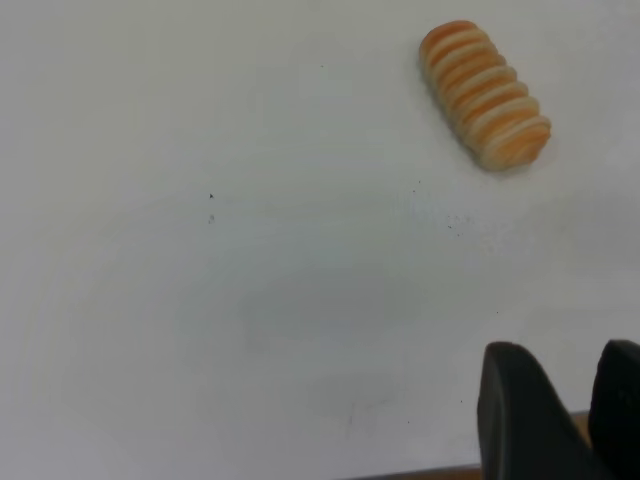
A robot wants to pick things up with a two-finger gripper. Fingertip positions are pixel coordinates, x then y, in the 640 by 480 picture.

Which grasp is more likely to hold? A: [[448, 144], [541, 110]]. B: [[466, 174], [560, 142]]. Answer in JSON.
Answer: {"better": "A", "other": "off_balance"}

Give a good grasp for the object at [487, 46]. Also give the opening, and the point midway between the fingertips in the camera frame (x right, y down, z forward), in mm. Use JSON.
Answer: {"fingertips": [[428, 117], [518, 75]], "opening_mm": 89, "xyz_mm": [123, -128, 519]}

